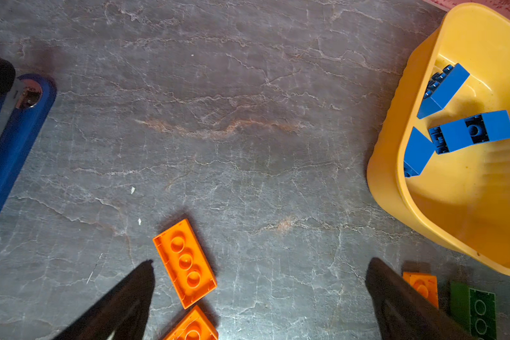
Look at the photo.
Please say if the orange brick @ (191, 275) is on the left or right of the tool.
left
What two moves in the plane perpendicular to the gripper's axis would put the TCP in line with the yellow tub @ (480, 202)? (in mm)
right: 262 and down: 79
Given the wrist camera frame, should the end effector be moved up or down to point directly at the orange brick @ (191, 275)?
down
